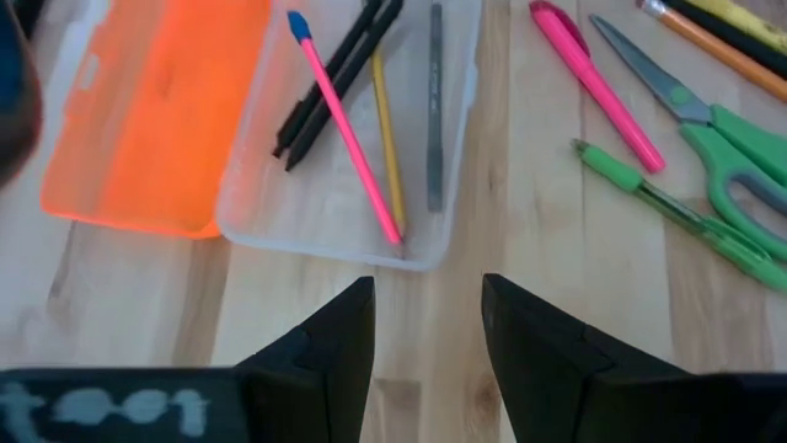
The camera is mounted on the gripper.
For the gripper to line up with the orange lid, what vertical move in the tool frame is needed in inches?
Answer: up by 1.5
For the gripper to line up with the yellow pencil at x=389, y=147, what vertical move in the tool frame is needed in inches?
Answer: up by 0.6
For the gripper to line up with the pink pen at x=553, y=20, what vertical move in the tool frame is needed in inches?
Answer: up by 3.7
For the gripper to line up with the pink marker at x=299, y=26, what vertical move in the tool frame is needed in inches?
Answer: up by 3.5
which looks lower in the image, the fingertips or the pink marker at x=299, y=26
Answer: the fingertips
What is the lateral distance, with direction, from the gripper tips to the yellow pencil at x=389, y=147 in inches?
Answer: left by 0.6
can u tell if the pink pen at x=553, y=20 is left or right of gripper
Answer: right
